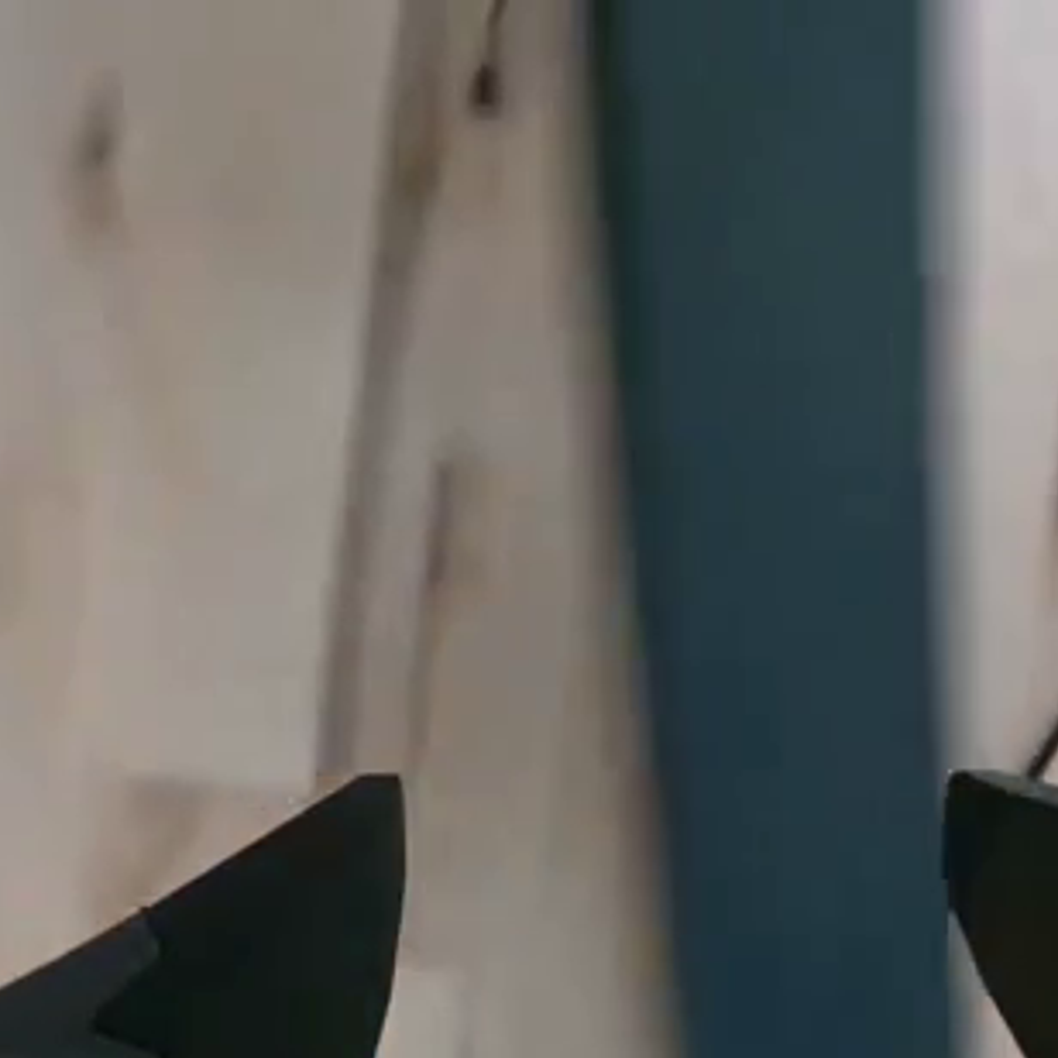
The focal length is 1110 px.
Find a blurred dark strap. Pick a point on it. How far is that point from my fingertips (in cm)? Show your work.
Where the fingertips would meet: at (675, 815), depth ≈ 10.9 cm
Blurred dark strap: at (788, 585), depth ≈ 20.2 cm
Ahead = object depth − fingertip depth = 20.2 − 10.9 = 9.3 cm
Right of the fingertips ≈ 3.0 cm
Down from the fingertips ≈ -2.6 cm
Distance = √(ahead² + right² + down²) = √(9.3² + 3.0² + (-2.6)²) = 10.1 cm
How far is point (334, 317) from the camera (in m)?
0.201
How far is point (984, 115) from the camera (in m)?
0.203
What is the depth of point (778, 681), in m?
0.203
